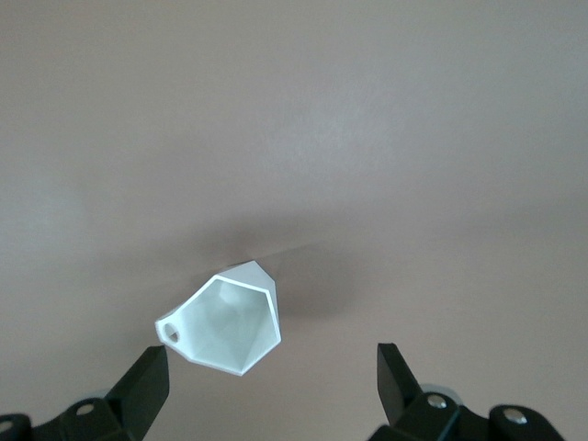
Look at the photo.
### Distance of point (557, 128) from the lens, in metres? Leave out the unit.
0.360

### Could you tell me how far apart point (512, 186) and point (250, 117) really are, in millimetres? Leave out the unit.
283

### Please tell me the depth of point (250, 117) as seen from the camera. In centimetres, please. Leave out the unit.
36.6

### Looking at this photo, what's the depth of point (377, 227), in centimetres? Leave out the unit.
38.0

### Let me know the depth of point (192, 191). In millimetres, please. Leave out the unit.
377

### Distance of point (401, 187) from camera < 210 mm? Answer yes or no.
No

